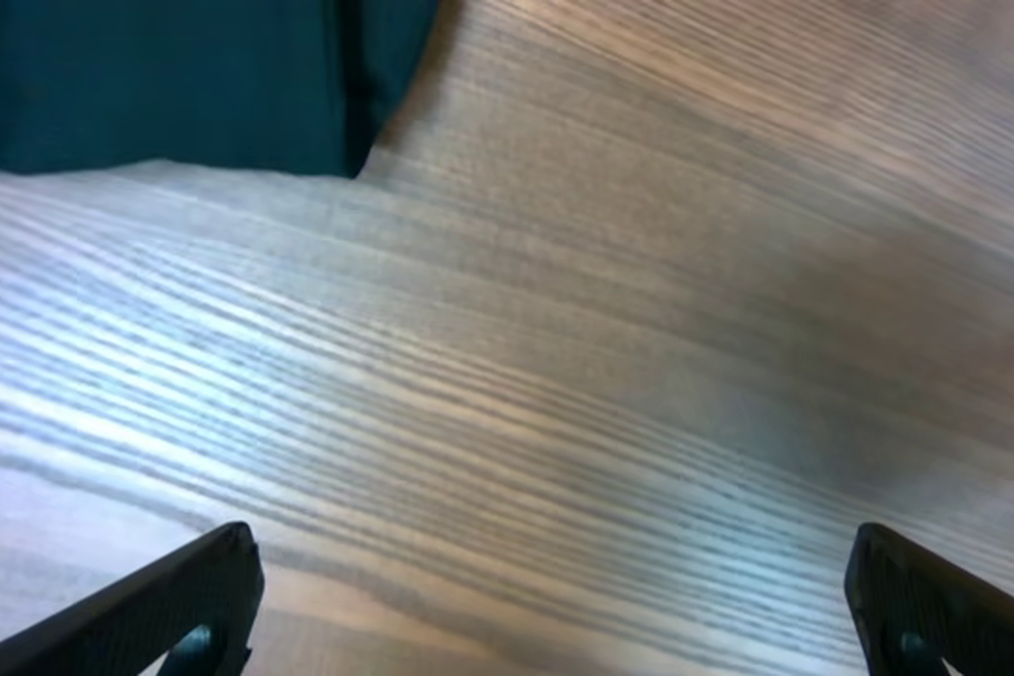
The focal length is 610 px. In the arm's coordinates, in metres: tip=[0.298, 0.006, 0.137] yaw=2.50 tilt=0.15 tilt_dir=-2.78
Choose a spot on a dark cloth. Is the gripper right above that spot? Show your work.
Dark cloth: pixel (222, 83)
Going straight down, the gripper lands at: (525, 301)
Error right in the picture ≈ -0.090 m
Error up in the picture ≈ 0.075 m
Picture right, in the arm's axes = (cos(yaw), sin(yaw)) = (cos(2.50), sin(2.50)) = (-0.801, 0.598)
Picture up, in the arm's axes = (-sin(yaw), cos(yaw)) = (-0.598, -0.801)
Move = error right * picture right + error up * picture up = -0.090 * (-0.801, 0.598) + 0.075 * (-0.598, -0.801) = (0.027, -0.114) m
Target = tip + move = (0.298, 0.006) + (0.027, -0.114) = (0.325, -0.108) m
Distance to move = sqrt(0.027^2 + (-0.114)^2) = 0.117 m
Lined up (within 0.02 m)? 0.117 >= 0.02, so no
